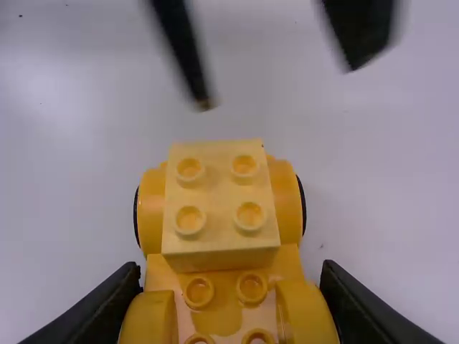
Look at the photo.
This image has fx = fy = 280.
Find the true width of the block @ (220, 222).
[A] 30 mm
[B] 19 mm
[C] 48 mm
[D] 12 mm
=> [A]
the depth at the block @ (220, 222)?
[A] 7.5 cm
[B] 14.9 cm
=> [A]
